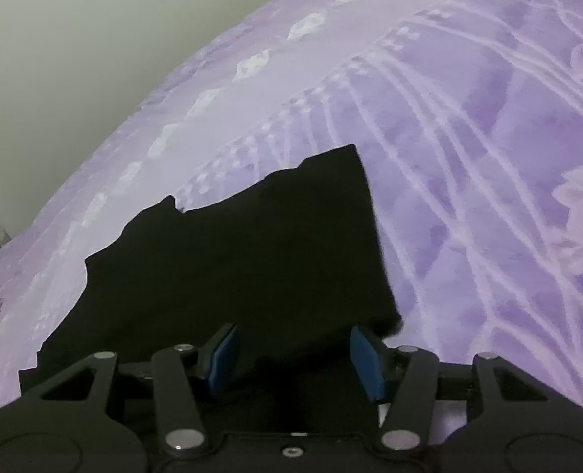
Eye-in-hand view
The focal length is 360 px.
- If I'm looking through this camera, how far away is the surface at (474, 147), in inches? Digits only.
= 7.6
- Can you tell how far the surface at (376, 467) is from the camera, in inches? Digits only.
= 1.9
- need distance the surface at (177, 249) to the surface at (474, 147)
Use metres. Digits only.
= 0.239
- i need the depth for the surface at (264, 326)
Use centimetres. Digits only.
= 20.1
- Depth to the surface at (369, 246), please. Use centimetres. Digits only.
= 19.6
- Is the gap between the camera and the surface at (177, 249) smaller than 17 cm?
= No.
